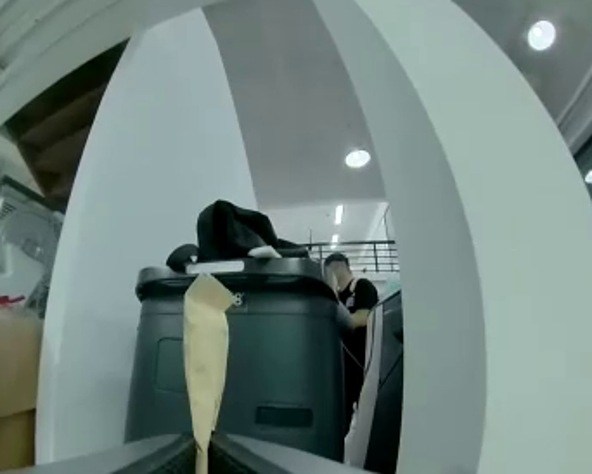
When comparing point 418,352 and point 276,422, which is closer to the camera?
point 418,352

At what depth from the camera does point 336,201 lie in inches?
282.45

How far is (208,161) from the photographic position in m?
1.76

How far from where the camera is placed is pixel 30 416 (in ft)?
1.10

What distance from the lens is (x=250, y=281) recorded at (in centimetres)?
55.9

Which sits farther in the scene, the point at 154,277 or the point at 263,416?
the point at 154,277

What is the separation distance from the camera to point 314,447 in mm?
432

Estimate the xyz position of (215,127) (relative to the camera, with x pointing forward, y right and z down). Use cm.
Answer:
(202.0, -58.6, -89.6)

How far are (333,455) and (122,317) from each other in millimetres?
731

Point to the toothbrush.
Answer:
[206,357]

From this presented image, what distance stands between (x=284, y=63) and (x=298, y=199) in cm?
339.3

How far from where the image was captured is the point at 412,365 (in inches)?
14.65

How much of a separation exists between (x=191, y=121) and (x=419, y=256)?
5.162 feet

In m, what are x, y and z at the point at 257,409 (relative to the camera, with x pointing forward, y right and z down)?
(0.449, -0.060, 0.340)

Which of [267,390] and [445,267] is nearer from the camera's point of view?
[445,267]

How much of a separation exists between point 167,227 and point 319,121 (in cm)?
490.1

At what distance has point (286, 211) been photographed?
714.4 cm

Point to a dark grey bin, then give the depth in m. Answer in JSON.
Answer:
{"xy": [241, 357], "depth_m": 0.495}

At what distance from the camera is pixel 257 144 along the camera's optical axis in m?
5.63
